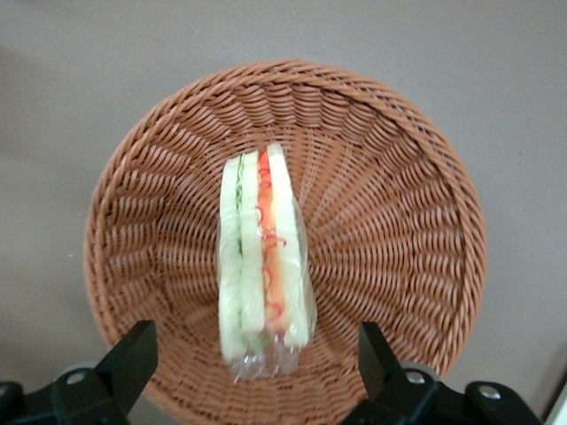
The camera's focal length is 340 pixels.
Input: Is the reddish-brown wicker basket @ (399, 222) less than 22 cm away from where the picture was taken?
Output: No
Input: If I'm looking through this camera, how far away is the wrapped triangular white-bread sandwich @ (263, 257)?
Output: 20.0 cm
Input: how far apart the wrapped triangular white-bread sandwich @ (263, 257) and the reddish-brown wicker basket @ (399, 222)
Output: 13.9 cm
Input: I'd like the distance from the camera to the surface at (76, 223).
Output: 30.4 cm
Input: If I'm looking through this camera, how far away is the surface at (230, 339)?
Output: 18.7 cm
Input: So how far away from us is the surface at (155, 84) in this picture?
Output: 28.8 cm
